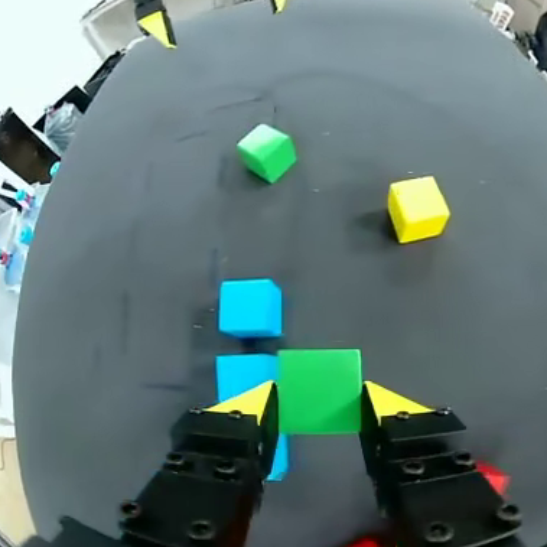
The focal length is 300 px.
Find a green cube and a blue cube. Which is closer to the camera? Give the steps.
Green cube: at (319, 383), depth: about 10.1 cm
Blue cube: at (251, 300), depth: about 16.9 cm
Comparison: 10.1 < 16.9
Closer to the camera: green cube
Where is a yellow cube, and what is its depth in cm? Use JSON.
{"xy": [417, 207], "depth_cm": 17.6}
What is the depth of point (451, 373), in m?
0.169
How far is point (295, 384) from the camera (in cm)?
10.1
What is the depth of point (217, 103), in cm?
28.1
